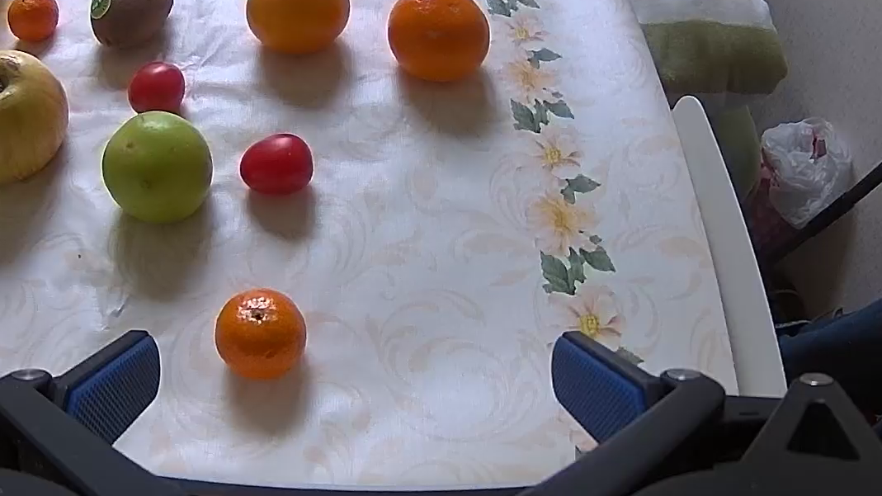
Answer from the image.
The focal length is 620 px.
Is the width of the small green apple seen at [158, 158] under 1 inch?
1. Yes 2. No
2.
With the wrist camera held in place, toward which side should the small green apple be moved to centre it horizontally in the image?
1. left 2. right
2.
